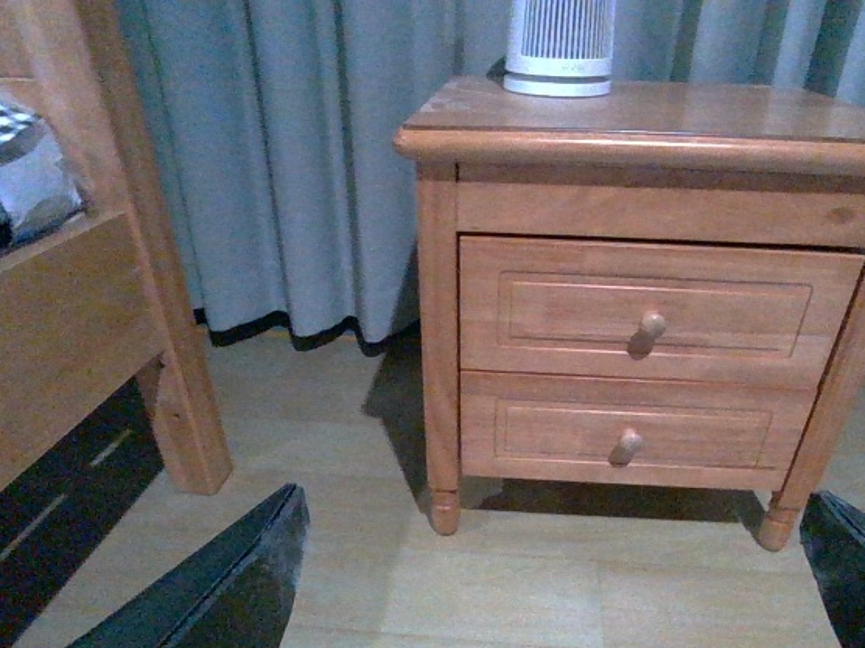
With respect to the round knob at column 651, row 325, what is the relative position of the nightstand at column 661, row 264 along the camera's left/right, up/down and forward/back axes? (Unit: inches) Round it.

0 inches right, 2 inches up, 1 inch back

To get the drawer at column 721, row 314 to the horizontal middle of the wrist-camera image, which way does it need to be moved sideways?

Left

